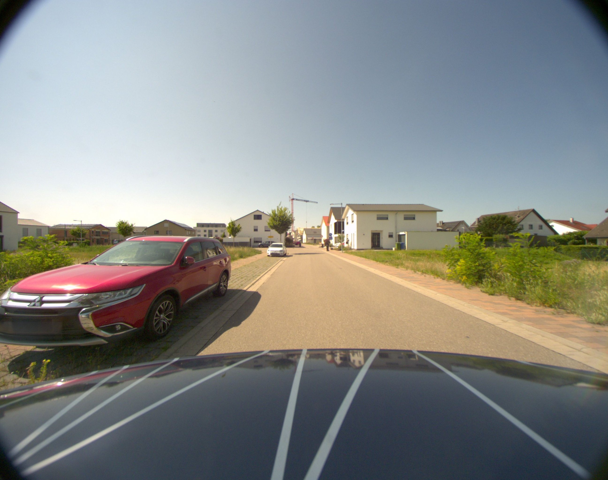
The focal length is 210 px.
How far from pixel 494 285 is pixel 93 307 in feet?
26.7

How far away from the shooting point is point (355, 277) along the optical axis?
9.59 m

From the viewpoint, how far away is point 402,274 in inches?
398

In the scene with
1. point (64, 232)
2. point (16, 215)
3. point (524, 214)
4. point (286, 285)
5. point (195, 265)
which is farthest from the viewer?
point (64, 232)

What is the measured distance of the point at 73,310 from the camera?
8.22ft

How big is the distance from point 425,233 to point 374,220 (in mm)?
6772

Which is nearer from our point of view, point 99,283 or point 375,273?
point 99,283

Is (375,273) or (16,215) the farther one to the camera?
(16,215)

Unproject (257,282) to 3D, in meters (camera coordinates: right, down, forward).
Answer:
(-1.99, 1.67, 8.99)

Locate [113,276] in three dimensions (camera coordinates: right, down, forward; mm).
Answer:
(-3146, 568, 3506)

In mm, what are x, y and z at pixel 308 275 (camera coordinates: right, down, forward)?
(139, 1641, 10589)

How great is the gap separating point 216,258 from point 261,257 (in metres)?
15.9

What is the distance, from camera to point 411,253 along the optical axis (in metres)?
25.8

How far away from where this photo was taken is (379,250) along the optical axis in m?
29.3

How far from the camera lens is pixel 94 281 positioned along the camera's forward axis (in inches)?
126

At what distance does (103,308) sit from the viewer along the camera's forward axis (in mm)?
2658

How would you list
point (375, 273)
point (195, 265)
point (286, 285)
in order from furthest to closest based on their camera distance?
point (375, 273) > point (286, 285) > point (195, 265)

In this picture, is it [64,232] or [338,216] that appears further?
[64,232]

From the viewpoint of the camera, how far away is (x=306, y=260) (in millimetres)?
19338

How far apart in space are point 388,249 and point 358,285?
2513 centimetres

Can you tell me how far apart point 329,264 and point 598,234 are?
56.6 metres

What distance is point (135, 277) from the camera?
3510 mm

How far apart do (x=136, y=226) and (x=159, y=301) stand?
46.4 m
